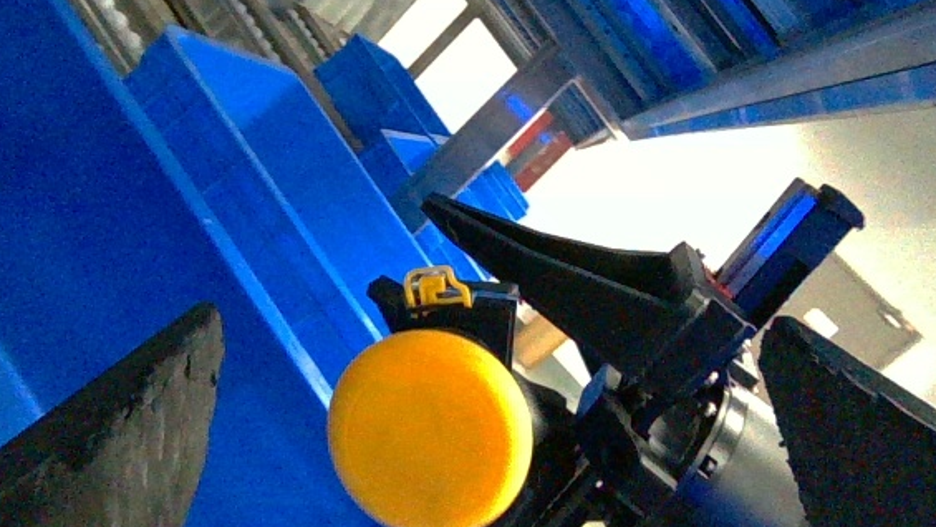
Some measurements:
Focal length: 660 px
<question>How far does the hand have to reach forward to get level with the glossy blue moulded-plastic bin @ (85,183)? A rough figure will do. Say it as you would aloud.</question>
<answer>eleven inches</answer>
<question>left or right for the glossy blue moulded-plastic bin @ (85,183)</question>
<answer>left</answer>
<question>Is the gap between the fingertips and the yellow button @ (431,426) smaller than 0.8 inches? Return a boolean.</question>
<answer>false</answer>
